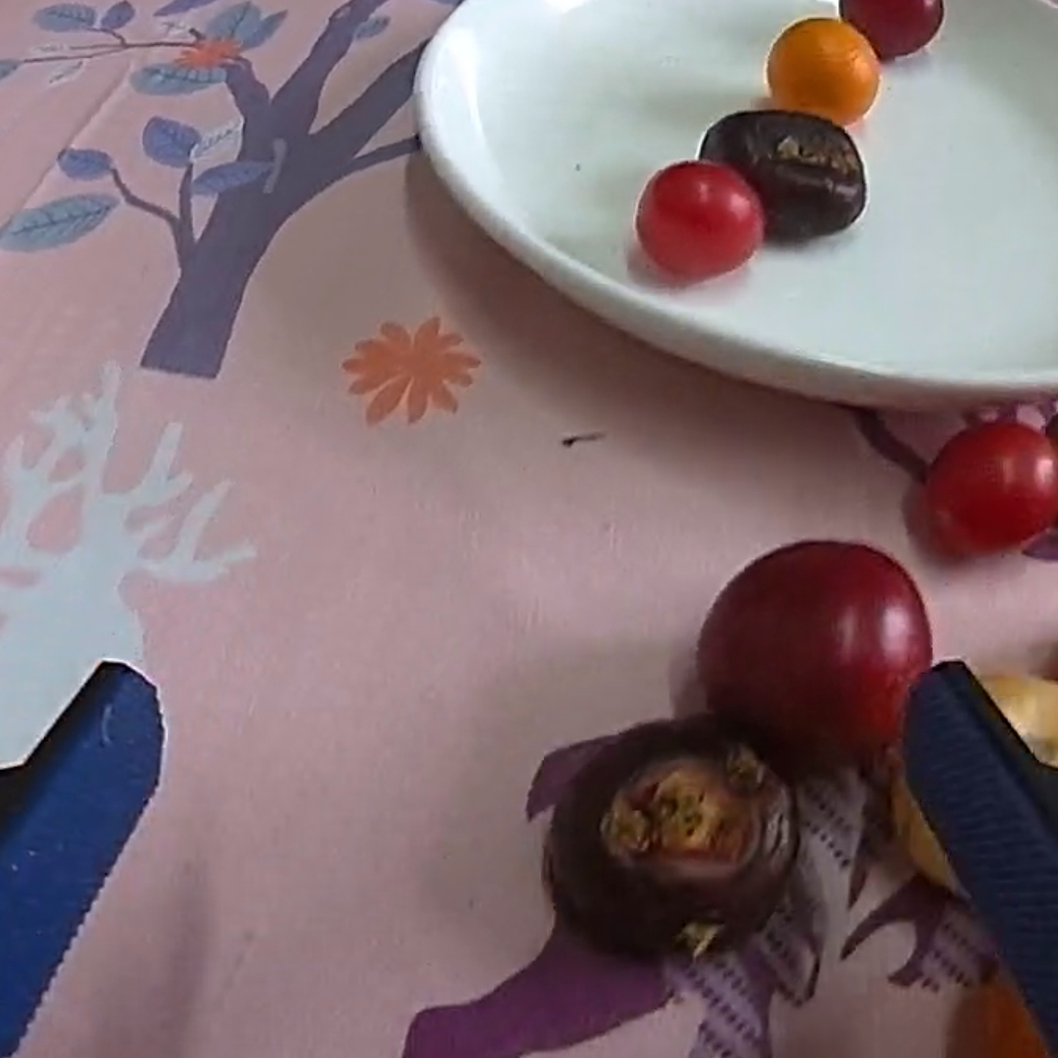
### Measure the width of the red cherry tomato at column 696, row 212 from the image. Use centimeters. Leave out the unit.
3.1

### How far back from the lens is the red cherry tomato at column 696, row 212? Use centimeters. Leave out the unit.
22.3

